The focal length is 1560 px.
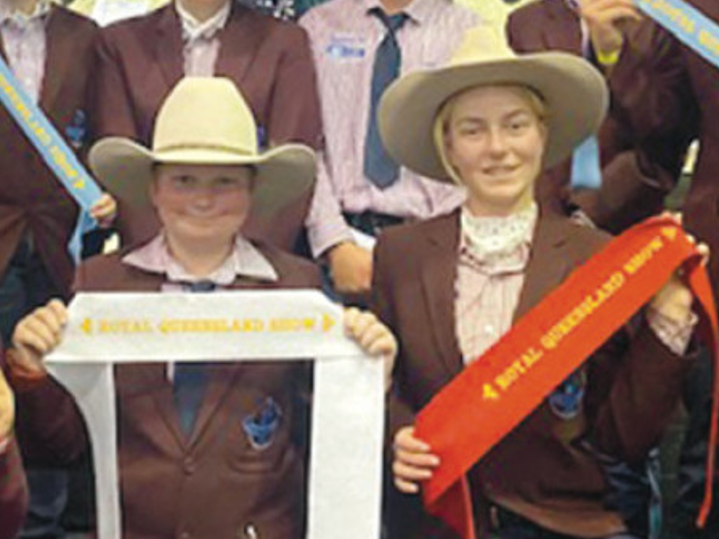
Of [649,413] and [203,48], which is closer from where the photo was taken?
[649,413]

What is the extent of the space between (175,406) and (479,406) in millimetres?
484

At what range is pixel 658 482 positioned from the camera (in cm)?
369

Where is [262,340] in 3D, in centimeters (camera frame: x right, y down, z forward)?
(-15, 11, 241)

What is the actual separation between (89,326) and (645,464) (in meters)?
1.36

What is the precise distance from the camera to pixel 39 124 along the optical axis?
306 cm

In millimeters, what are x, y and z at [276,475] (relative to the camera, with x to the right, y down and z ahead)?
(-132, 327, 2488)

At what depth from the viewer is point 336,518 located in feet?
8.04

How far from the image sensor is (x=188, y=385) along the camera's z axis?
2.51m

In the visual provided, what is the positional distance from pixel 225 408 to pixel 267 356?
0.13 metres

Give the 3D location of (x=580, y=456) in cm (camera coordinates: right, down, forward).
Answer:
(36, 30, 258)

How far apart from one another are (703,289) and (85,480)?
5.87 ft

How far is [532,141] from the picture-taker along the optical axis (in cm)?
255

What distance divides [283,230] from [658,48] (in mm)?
809

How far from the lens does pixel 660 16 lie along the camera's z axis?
9.22ft

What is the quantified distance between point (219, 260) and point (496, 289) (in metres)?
0.45

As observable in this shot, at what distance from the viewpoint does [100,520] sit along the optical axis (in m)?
2.43

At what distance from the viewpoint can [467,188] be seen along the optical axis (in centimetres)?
261

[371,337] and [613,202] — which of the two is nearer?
[371,337]

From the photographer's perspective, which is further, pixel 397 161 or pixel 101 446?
pixel 397 161

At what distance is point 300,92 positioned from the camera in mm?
3228
